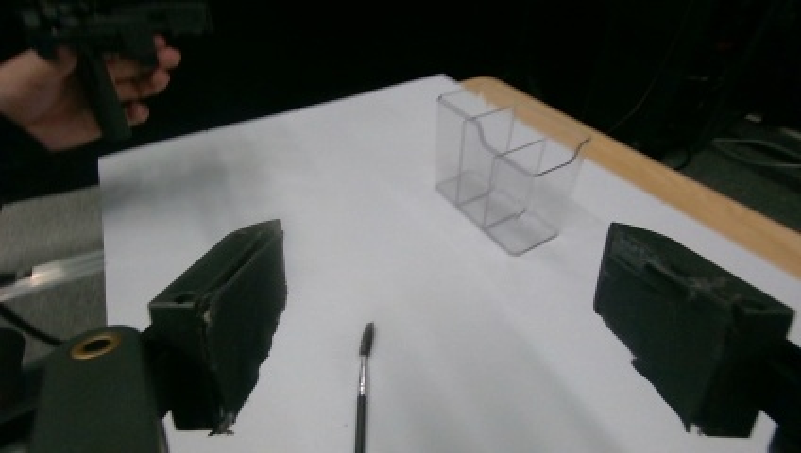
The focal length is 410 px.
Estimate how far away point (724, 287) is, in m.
0.066
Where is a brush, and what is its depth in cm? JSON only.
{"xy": [361, 393], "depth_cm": 26.7}
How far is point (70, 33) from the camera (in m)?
0.278
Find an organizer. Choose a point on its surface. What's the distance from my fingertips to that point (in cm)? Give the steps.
Where the fingertips would meet: at (432, 250), depth: about 11.2 cm
Organizer: at (501, 170), depth: about 33.2 cm
Forward = object depth - fingertip depth = 33.2 - 11.2 = 22.0 cm
Right of the fingertips: about 7.3 cm
Down from the fingertips: about -5.1 cm
Straight-line distance = sqrt(forward^2 + right^2 + down^2) = sqrt(22.0^2 + 7.3^2 + (-5.1)^2) = 23.7 cm
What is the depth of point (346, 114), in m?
0.569
